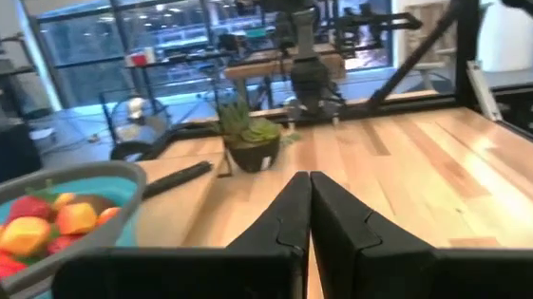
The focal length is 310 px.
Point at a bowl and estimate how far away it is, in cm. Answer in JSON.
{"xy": [113, 179], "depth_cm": 33.8}
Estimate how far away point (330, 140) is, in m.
0.65
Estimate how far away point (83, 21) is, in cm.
438.2
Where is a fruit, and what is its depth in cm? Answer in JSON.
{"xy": [24, 236], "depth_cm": 24.1}
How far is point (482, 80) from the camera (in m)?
0.67
